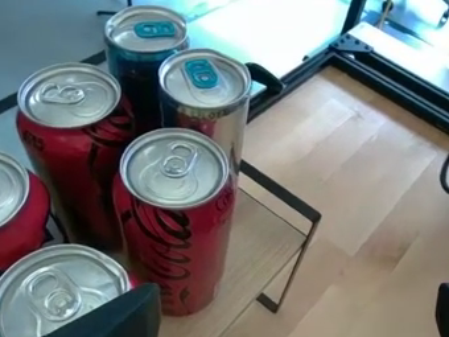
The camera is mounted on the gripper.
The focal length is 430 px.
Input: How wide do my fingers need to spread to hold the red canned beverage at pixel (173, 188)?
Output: 56 mm
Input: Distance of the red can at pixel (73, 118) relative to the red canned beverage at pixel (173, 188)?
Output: 71 mm
